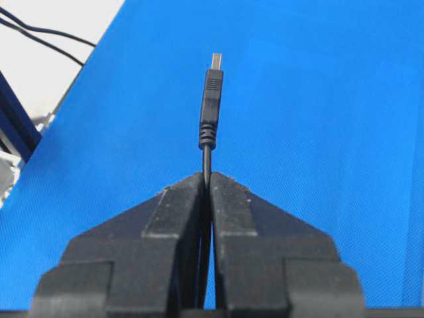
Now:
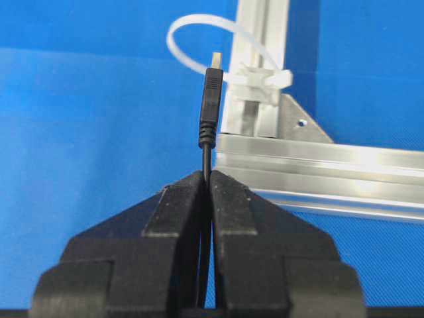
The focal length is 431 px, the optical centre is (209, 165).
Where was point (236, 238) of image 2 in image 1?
on the gripper
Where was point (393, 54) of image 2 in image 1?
out of view
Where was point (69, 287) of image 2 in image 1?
on the gripper
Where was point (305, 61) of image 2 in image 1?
out of view
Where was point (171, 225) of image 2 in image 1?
on the gripper
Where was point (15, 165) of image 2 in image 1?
out of view
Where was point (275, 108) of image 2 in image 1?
out of view
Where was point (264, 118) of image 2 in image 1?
out of view
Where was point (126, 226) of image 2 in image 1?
on the gripper
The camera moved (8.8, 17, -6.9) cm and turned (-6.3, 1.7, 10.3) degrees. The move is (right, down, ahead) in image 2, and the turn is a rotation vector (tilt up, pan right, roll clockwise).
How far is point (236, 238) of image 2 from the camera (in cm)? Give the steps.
Same point in image 1: it moves with the camera, so can't triangulate
Estimated depth: about 8.1 cm
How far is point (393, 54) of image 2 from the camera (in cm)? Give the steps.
Same point in image 1: out of view, so can't triangulate
Estimated depth: about 26.6 cm
